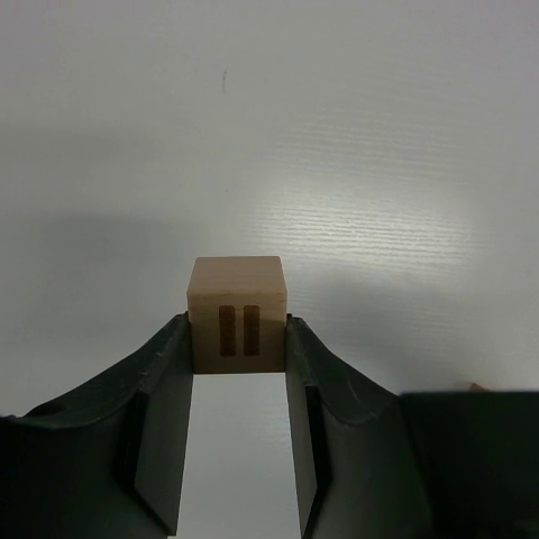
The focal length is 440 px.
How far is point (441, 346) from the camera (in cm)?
33.0
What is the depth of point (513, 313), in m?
0.33
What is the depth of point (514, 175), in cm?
31.7
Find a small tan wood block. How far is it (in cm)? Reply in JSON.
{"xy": [236, 292], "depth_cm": 13.3}
